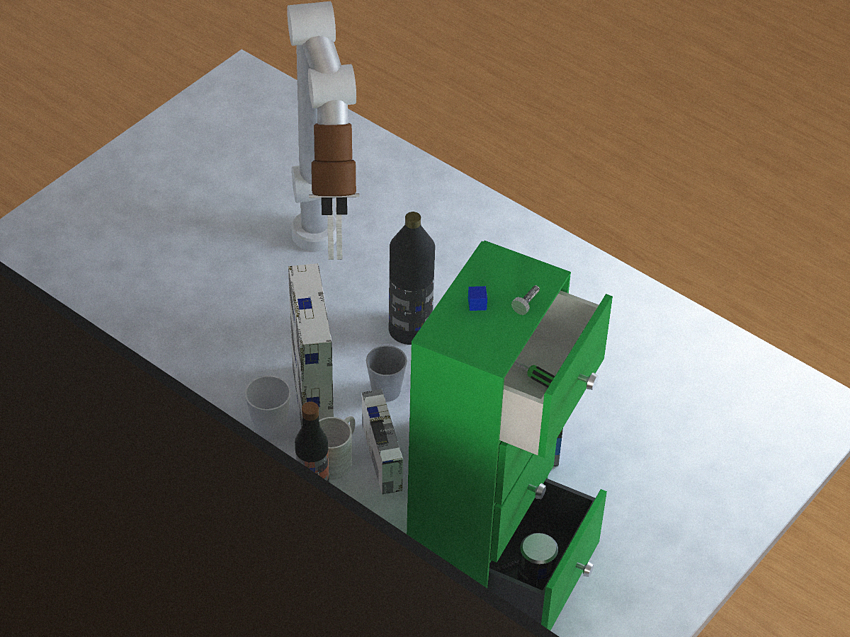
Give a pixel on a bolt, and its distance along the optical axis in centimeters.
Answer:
(523, 303), 290.1 centimeters

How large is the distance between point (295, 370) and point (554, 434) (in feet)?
2.70

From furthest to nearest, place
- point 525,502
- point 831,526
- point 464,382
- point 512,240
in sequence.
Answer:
point 831,526 > point 512,240 > point 525,502 > point 464,382

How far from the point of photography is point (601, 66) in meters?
5.68

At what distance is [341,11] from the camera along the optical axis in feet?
19.16

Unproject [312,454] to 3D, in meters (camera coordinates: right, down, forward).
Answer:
(-0.202, 0.244, 3.372)

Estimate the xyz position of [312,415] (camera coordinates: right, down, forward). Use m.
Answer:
(-0.200, 0.172, 3.317)

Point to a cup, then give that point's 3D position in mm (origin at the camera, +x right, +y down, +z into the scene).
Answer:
[268, 405], at (-299, 167, 3588)

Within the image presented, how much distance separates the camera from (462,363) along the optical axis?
285.2 cm

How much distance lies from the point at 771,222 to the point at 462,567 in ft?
7.58

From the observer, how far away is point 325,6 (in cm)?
347.5

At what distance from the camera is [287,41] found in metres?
5.73

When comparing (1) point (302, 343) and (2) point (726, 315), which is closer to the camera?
(1) point (302, 343)

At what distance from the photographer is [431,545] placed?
10.567 feet

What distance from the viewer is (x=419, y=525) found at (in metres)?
3.20

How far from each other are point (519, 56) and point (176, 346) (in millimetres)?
2293

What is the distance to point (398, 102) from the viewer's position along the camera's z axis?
5.55 metres

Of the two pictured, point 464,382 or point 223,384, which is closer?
point 464,382

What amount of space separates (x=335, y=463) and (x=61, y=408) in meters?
0.53
